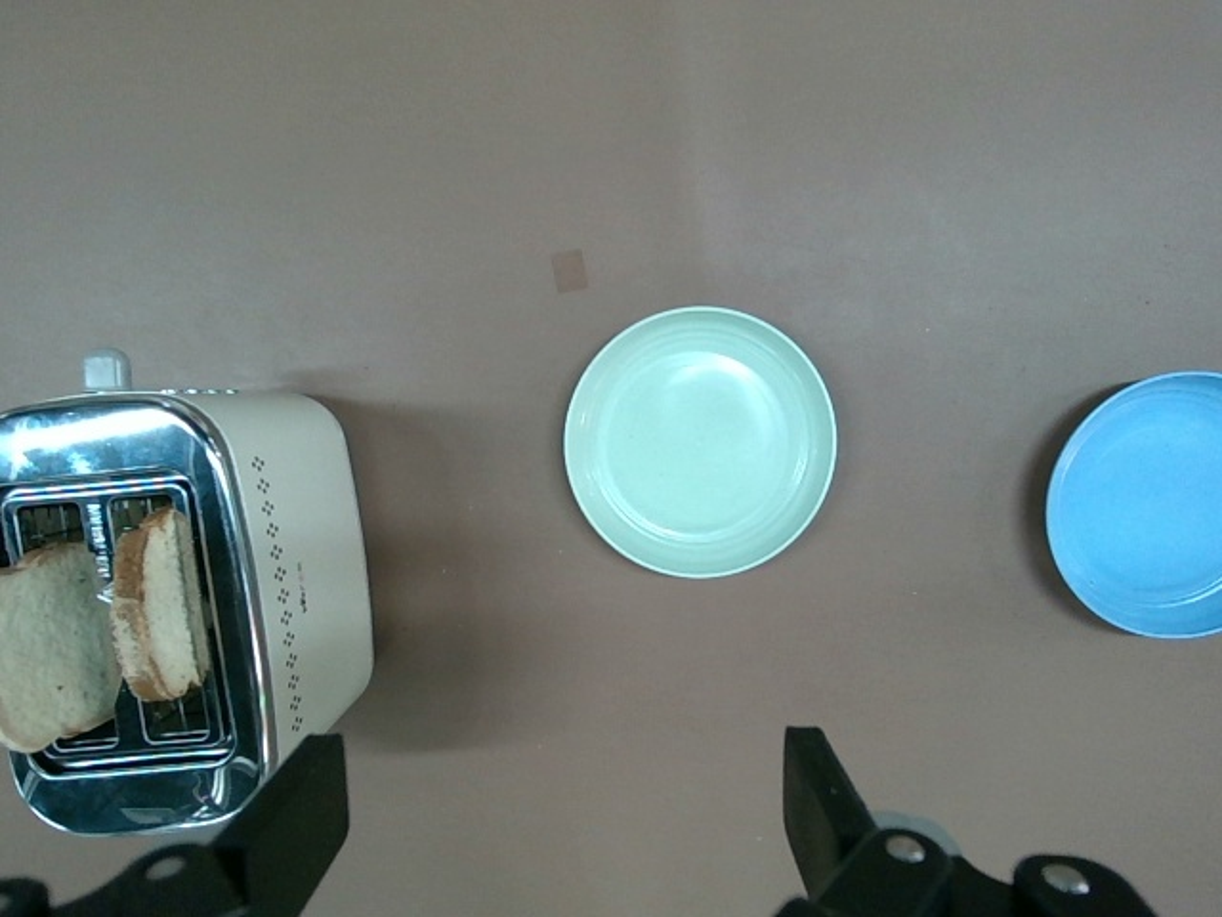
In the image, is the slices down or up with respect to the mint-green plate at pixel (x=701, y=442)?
Down.
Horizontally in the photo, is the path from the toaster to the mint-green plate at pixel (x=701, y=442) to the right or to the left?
Right.
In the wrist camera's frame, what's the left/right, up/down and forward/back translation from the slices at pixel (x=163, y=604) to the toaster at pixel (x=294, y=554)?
Right 3.3 cm / up 1.6 cm / forward 8.0 cm.
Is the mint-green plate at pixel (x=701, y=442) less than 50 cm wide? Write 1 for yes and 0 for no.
1
